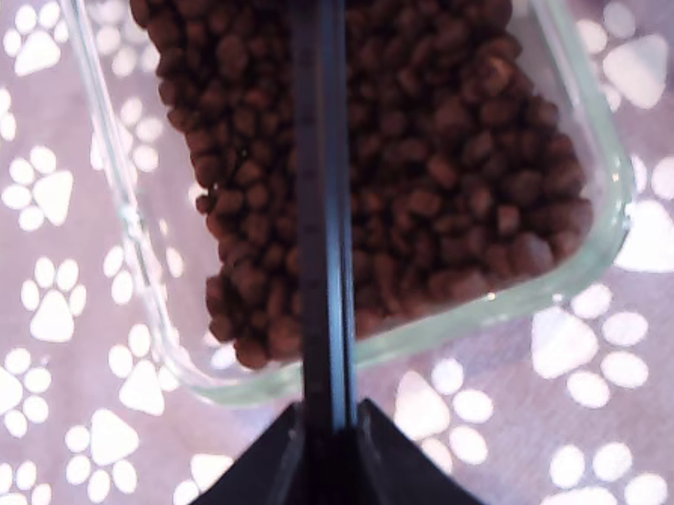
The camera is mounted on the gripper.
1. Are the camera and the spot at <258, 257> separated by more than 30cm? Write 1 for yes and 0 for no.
0
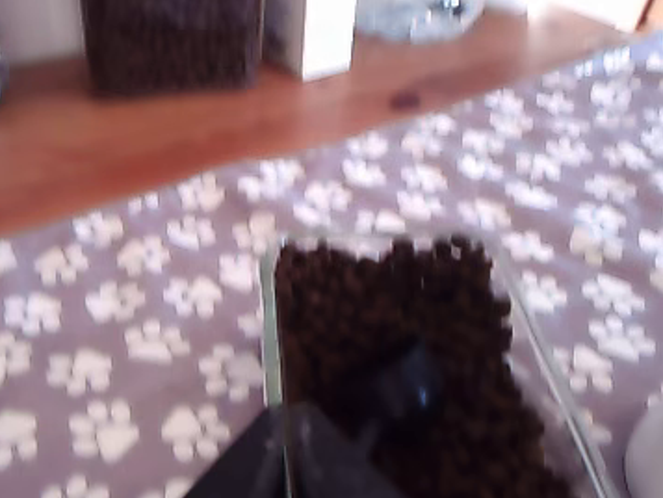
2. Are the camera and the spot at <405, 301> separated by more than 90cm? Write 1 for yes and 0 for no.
0
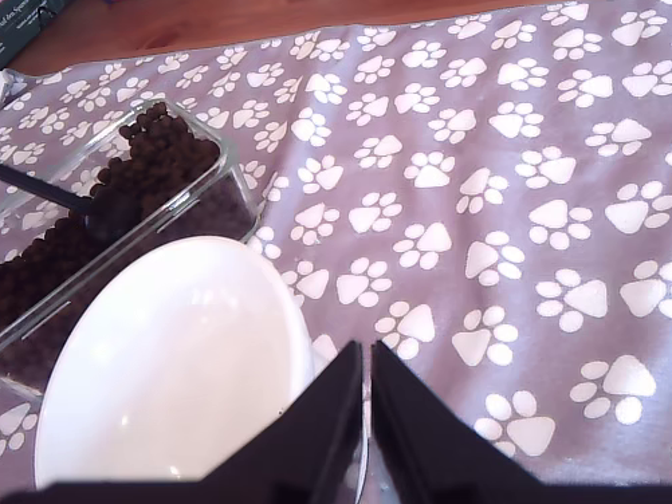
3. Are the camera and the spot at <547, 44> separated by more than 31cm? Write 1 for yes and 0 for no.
1
